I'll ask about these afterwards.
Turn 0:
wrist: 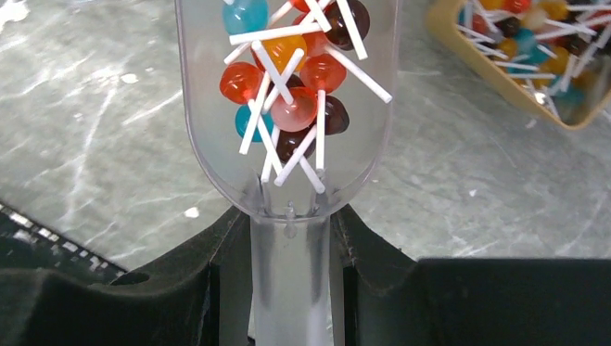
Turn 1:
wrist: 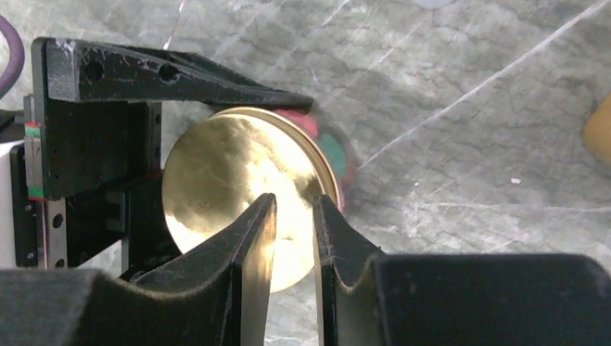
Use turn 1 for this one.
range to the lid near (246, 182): 171 millimeters
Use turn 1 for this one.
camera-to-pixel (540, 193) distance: 196 millimeters
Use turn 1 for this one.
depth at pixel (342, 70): 214 millimeters
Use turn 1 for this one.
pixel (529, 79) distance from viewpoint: 184 millimeters
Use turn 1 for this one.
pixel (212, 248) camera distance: 94 millimeters
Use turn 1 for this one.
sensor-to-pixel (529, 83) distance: 185 millimeters
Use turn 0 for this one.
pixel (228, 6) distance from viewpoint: 110 millimeters
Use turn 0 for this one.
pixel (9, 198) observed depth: 296 millimeters
